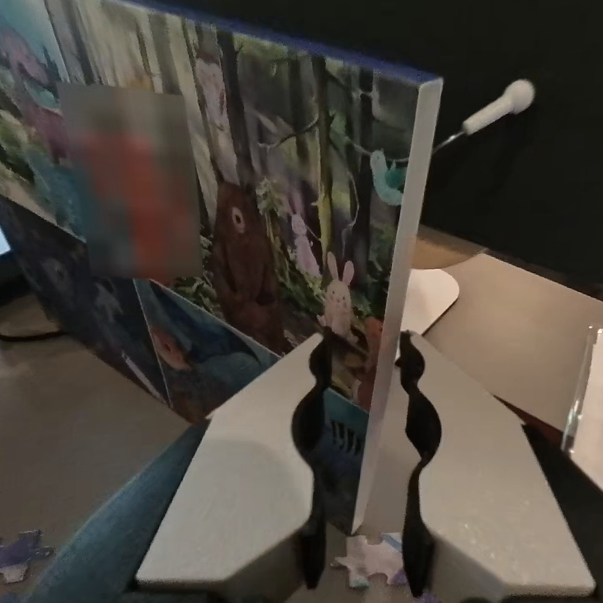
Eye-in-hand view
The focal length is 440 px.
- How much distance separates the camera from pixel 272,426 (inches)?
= 3.6
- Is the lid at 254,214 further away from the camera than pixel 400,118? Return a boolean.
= True
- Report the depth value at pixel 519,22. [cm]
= 16.4
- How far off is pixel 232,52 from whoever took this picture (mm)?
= 141
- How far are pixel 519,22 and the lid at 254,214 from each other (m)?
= 0.117
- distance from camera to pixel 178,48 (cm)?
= 15.5
